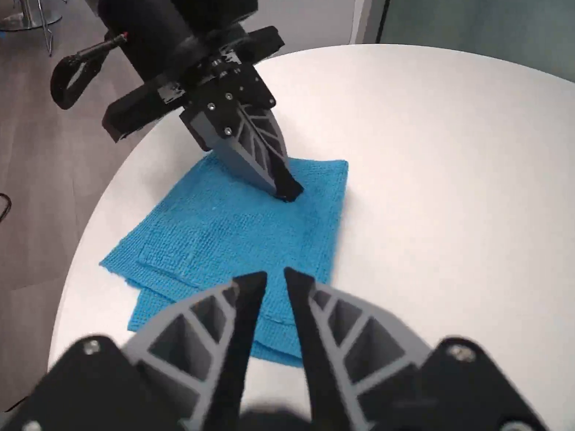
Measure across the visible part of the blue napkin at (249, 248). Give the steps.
Physical span ≈ 12.3 cm
Opposite edges: (139, 224), (331, 266)
Span in the image = √((331 − 139)² + (266 − 224)²) = 197 px
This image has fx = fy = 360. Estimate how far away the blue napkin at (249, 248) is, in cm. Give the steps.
Distance from the camera = focal length × physical span / span in the image = 360 × 12.3 / 197 = 22.5 cm
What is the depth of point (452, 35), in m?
0.99
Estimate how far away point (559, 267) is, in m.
0.24
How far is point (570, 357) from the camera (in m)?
0.18
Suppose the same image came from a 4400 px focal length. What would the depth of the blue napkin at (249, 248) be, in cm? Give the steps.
Distance from the camera = focal length × physical span / span in the image = 4400 × 12.3 / 197 = 274.7 cm
